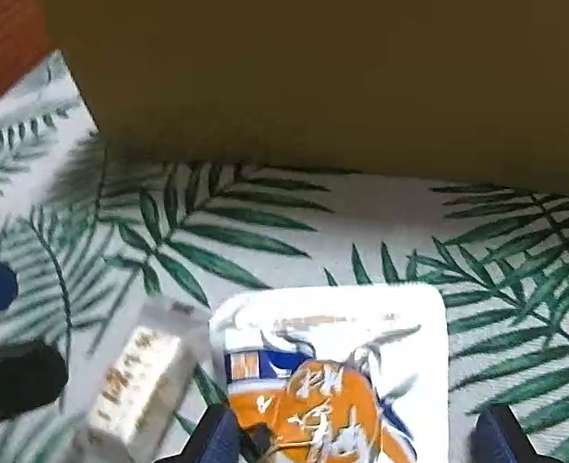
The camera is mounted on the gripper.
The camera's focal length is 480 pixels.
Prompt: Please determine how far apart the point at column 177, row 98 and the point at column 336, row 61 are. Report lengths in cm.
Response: 7.2 cm

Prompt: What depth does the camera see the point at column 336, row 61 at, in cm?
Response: 15.5 cm

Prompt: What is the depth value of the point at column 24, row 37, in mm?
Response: 757 mm

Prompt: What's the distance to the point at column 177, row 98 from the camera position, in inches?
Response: 7.6 in

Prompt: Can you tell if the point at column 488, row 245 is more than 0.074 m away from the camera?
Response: yes

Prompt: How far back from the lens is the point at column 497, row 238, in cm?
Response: 15.5 cm

